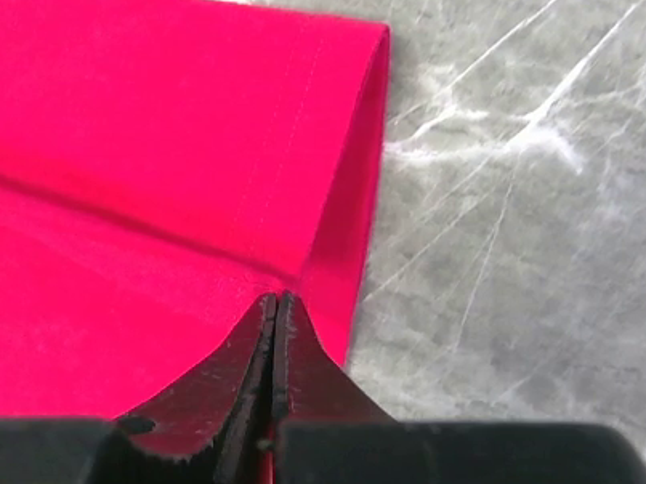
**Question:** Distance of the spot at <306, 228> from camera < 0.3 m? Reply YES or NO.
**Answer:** YES

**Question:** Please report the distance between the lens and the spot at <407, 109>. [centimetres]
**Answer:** 19.1 cm.

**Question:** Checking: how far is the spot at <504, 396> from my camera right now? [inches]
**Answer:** The spot at <504, 396> sits about 8.2 in away.

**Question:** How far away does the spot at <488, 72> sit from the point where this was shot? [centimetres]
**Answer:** 18.7 cm, roughly.

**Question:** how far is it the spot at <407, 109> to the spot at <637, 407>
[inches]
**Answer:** I get 4.7 in.

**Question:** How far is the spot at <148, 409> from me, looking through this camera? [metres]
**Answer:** Roughly 0.082 m.

